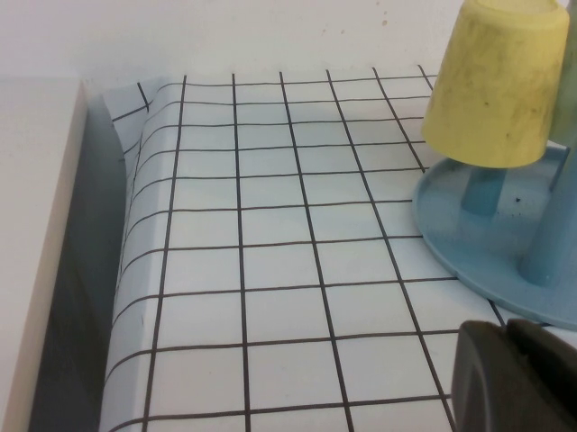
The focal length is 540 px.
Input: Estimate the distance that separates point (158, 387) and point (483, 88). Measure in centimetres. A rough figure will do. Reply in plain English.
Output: The distance separating point (158, 387) and point (483, 88) is roughly 24 cm.
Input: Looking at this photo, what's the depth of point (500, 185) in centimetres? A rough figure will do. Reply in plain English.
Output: Seen from the camera, point (500, 185) lies at a depth of 38 cm.
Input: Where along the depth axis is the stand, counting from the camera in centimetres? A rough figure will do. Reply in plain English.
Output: The camera's distance to the stand comes out to 37 cm.
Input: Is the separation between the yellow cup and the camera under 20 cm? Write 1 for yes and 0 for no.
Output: 0
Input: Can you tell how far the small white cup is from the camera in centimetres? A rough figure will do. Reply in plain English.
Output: I don't see any small white cup in this image.
